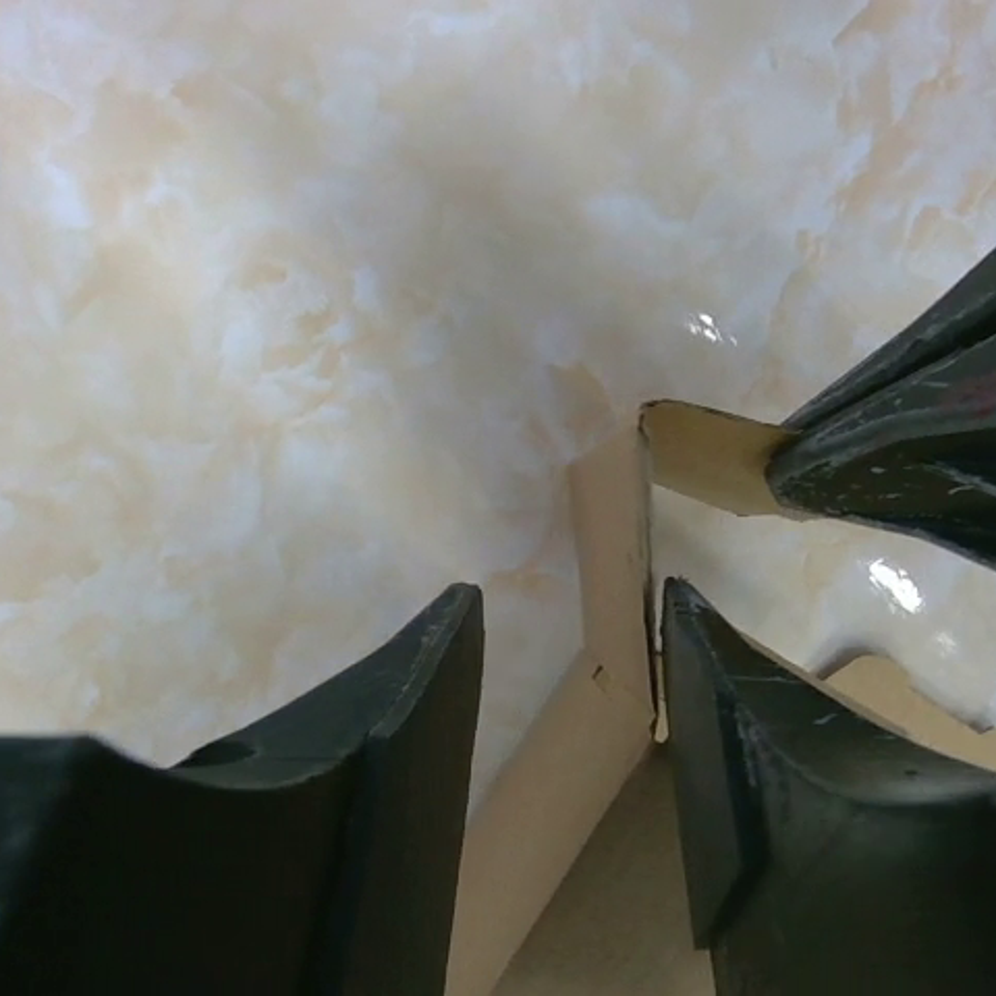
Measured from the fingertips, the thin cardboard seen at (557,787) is 9.9 cm away.
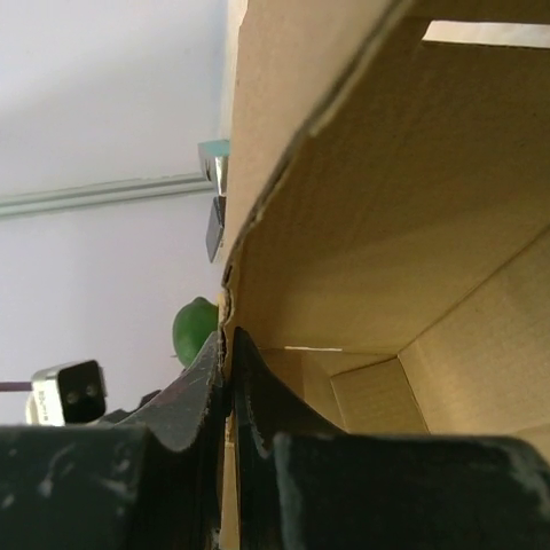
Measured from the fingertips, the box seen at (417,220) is 6.9 cm away.
